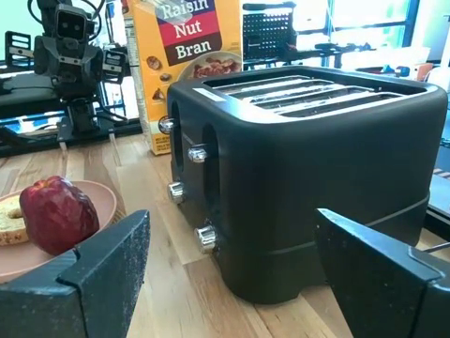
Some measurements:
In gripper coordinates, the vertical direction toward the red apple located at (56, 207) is down.
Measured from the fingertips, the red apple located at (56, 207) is 256 mm away.
